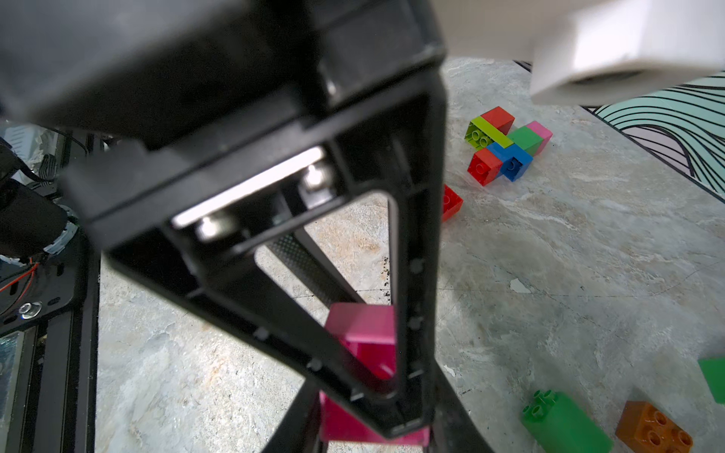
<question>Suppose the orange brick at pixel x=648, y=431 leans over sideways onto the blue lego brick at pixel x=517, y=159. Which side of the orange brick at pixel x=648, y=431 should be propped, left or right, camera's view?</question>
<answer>Left.</answer>
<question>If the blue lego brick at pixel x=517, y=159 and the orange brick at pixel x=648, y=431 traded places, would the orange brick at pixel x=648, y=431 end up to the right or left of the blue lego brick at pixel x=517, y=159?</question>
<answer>Left.</answer>
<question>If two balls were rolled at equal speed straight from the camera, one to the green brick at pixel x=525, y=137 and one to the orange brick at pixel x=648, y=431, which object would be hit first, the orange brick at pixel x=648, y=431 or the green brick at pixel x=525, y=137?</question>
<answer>The orange brick.</answer>
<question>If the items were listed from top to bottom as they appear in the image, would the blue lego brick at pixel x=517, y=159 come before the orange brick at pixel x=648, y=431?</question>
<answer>Yes.</answer>
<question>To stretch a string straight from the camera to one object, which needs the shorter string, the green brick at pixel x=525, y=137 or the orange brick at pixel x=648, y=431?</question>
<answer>The orange brick.</answer>
